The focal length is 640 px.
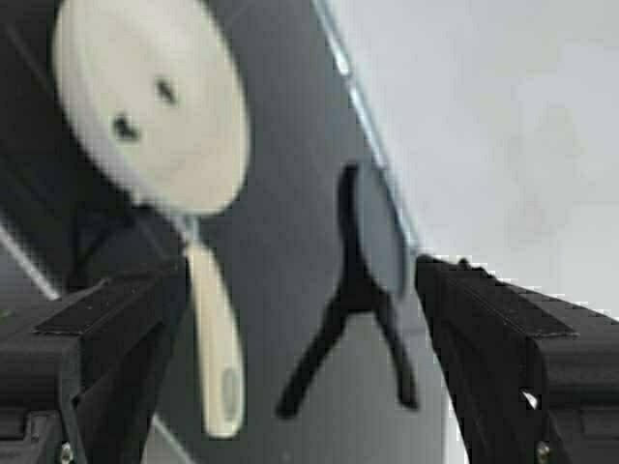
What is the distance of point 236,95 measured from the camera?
0.478 m

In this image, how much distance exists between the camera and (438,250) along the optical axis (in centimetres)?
104.2
